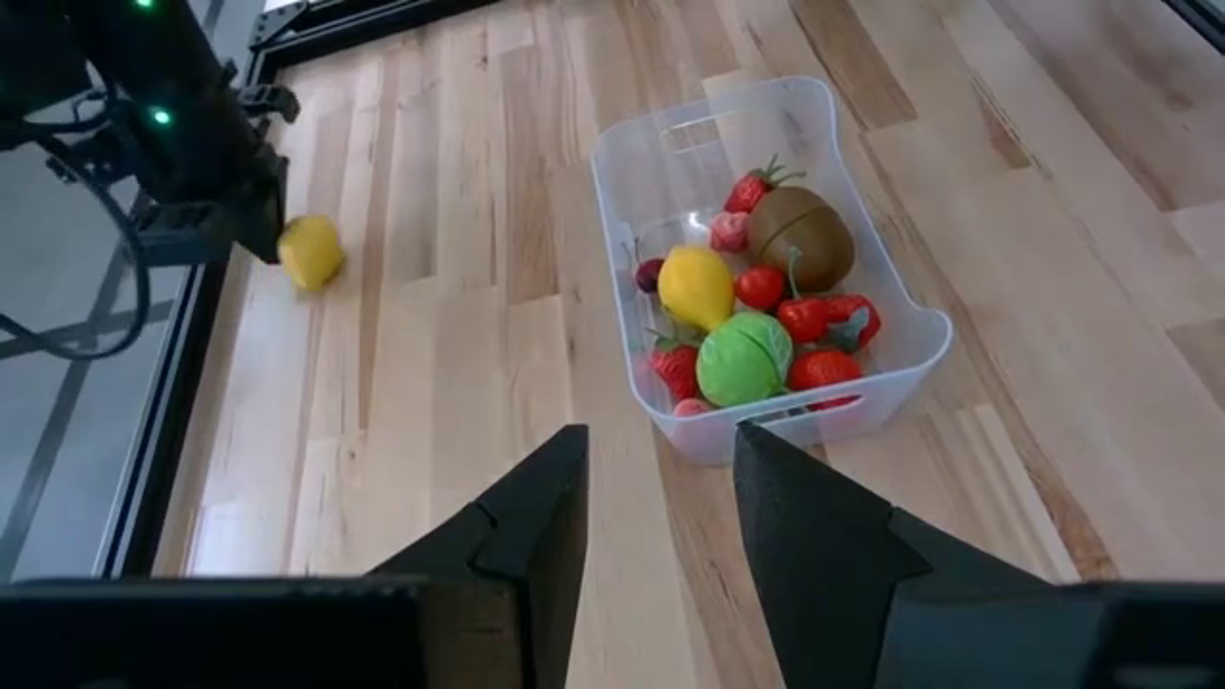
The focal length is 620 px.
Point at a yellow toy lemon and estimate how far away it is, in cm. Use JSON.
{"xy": [695, 276], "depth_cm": 34.5}
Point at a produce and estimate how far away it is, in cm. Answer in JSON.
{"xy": [747, 347], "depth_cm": 30.3}
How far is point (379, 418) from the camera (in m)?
0.391
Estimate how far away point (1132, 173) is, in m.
0.360
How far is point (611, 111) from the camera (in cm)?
48.5
